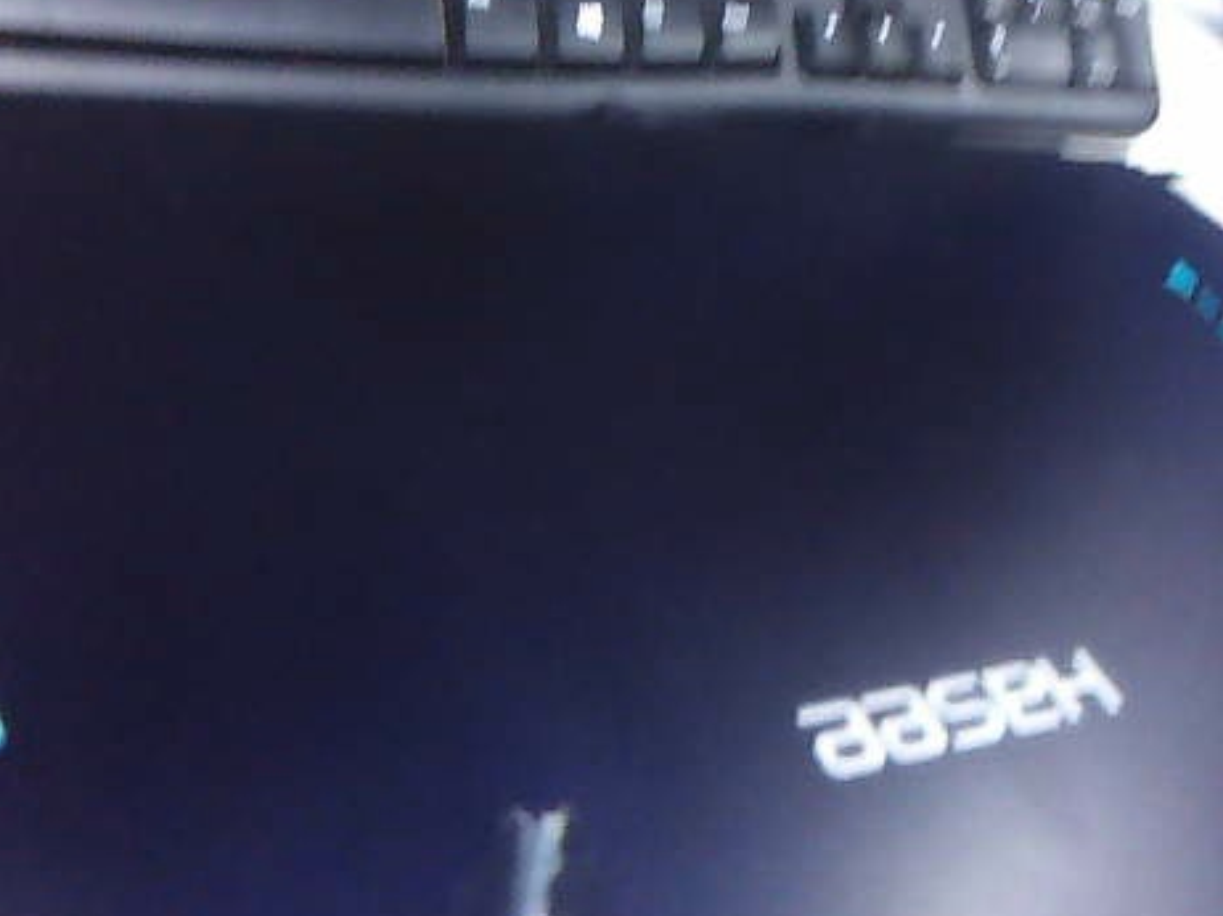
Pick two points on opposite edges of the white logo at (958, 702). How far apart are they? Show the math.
Actual size ≈ 1.4 cm
Edges: (952, 673), (968, 750)
Size in pixels = sqrt((968 - 952)^2 + (750 - 673)^2) = 79 px
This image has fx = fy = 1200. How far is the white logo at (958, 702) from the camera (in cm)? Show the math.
Depth = focal length * actual size / size in pixels = 1200 * 1.4 / 79 = 21.3 cm
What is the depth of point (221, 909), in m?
0.164
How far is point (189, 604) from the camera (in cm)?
18.4
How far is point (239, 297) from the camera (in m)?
0.214
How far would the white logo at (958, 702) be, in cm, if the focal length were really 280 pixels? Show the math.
Depth = focal length * actual size / size in pixels = 280 * 1.4 / 79 = 5.0 cm
